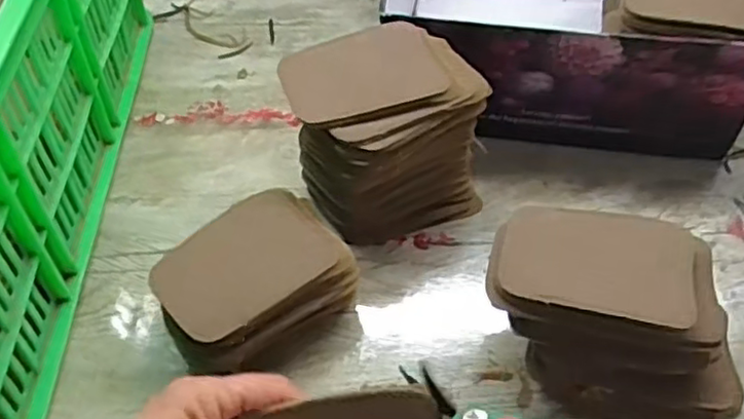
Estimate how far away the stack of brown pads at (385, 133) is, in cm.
54.5
